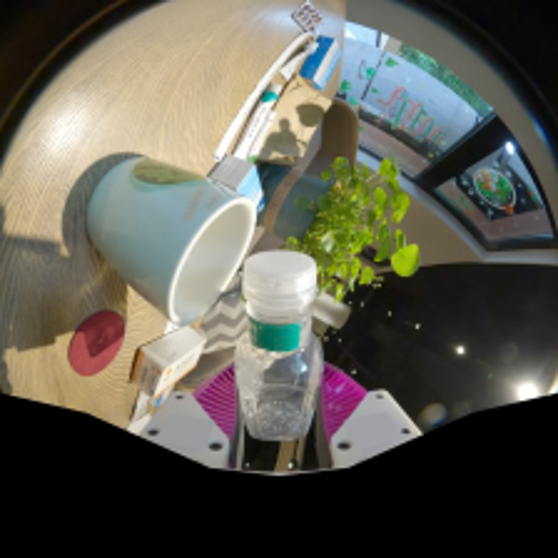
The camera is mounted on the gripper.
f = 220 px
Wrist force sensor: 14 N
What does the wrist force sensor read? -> The wrist force sensor reads 14 N.
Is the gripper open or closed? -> Open, around the bottle
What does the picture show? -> A wide-angle wrist view shows a gripper with a clear plastic bottle in front of it, near a light blue mug and a leafy green plant on a wood-grain surface.
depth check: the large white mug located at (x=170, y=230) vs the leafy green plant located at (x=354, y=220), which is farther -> the leafy green plant
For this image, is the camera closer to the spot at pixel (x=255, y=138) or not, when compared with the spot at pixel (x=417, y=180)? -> yes
